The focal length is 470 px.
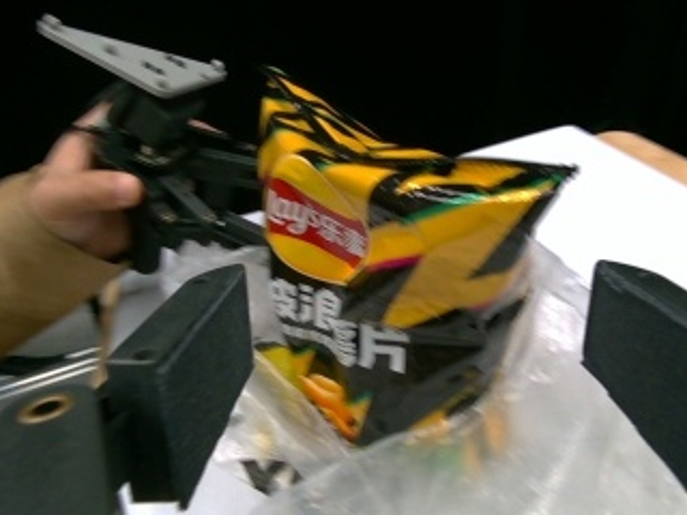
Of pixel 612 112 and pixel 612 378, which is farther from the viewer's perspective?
pixel 612 112

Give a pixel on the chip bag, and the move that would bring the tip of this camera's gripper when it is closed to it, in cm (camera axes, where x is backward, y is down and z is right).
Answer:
[387,280], offset (-4.9, 0.1, -0.2)

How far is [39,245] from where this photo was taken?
12.21 inches

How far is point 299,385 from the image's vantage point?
23.5 centimetres

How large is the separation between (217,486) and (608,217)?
0.364 m

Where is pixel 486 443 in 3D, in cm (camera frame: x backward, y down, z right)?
(-24.9, 10.1, 7.8)

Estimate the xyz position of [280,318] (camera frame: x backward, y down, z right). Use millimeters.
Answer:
(-221, 28, -29)

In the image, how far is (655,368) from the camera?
0.074m

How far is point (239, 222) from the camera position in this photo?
285mm

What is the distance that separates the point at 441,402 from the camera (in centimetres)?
19.8

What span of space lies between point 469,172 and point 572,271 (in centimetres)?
25.4

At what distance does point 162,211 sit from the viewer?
0.281 m

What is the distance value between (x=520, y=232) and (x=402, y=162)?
0.048 metres

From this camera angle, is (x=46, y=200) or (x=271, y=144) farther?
(x=46, y=200)

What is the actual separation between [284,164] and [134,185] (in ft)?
0.467

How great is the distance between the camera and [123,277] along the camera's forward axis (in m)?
0.421

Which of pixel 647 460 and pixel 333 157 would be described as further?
pixel 647 460

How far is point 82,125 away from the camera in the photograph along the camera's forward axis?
307mm
